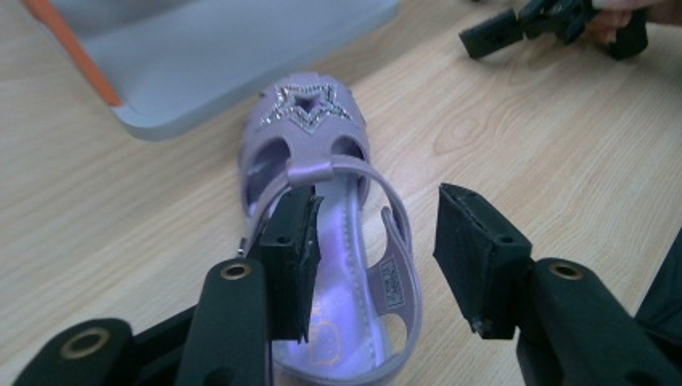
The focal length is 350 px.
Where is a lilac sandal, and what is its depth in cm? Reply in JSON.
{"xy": [304, 142], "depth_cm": 14.9}
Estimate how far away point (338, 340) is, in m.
0.155
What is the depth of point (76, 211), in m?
0.182
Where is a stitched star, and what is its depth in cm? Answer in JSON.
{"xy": [306, 102], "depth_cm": 17.1}
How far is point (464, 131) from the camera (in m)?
0.233
